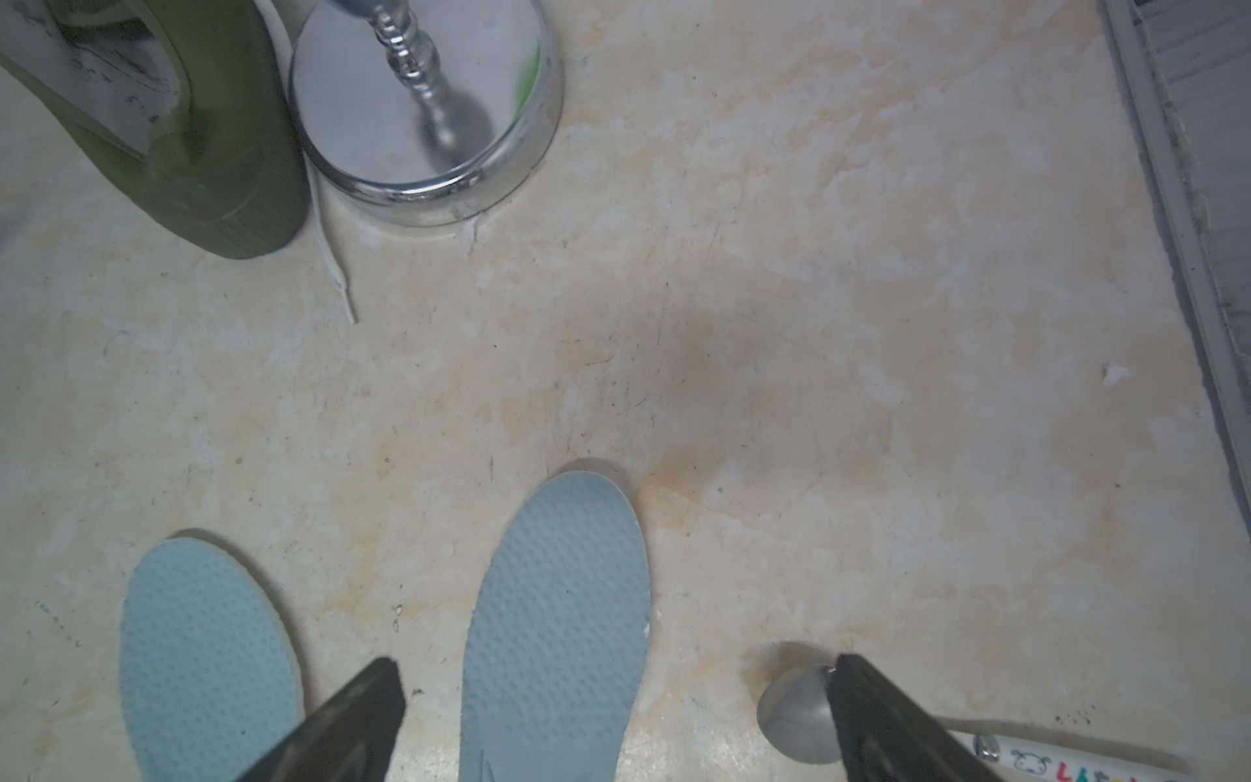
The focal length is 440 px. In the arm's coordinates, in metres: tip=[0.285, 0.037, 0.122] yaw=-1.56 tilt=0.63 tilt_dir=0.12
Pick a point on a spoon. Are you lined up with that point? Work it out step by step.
Spoon: pixel (796, 717)
Spot straight below the gripper: (639, 573)
Offset right in the picture ≈ 0.062 m
Offset up in the picture ≈ -0.048 m
Picture right, in the arm's axes = (cos(yaw), sin(yaw)) = (cos(-1.56), sin(-1.56)) = (0.011, -1.000)
Picture up, in the arm's axes = (-sin(yaw), cos(yaw)) = (1.000, 0.011)
Move = offset right · picture right + offset up · picture up = 0.062 · (0.011, -1.000) + (-0.048) · (1.000, 0.011) = (-0.047, -0.063) m
New position = tip + move = (0.285, 0.037) + (-0.047, -0.063) = (0.238, -0.026) m
Distance to move = √((-0.047)² + (-0.063)²) = 0.079 m
Lined up (within 0.02 m)? 0.079 ≥ 0.02, so no
